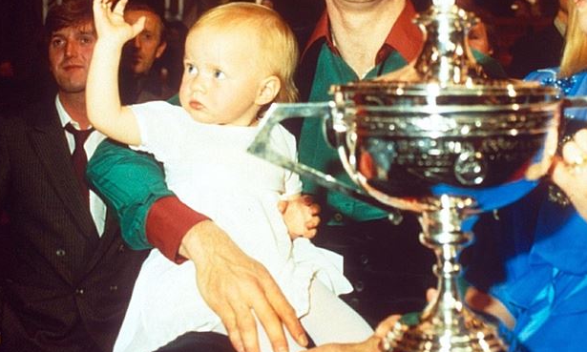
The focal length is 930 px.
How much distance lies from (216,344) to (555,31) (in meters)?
2.73

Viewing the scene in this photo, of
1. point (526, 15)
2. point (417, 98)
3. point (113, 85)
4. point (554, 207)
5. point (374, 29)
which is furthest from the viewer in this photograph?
point (526, 15)

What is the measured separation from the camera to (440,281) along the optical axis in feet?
3.73

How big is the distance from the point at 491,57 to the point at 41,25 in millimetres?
4574

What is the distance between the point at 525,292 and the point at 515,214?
0.15m

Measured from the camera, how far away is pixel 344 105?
1.09 metres

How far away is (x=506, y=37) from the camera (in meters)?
8.28

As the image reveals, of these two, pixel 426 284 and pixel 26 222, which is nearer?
pixel 426 284

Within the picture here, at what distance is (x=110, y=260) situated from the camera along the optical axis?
9.12 ft

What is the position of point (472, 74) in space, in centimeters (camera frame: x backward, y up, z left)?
(-110, 12, -22)

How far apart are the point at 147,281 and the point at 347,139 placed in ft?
2.47

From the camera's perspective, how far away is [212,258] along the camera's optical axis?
5.08 ft

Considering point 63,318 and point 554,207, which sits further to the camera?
point 63,318

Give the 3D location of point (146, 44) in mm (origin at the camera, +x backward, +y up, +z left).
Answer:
(-3571, 503, 558)

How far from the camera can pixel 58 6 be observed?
333cm

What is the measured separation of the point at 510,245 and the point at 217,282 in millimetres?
493

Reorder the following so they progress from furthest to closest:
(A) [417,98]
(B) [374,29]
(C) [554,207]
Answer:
(B) [374,29] > (C) [554,207] > (A) [417,98]

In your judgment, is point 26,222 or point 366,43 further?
point 26,222

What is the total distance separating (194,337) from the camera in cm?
158

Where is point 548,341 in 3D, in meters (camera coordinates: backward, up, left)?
(-1.34, -0.24, -0.38)

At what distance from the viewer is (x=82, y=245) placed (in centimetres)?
283

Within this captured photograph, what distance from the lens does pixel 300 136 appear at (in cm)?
202

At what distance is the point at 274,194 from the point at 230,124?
0.16m
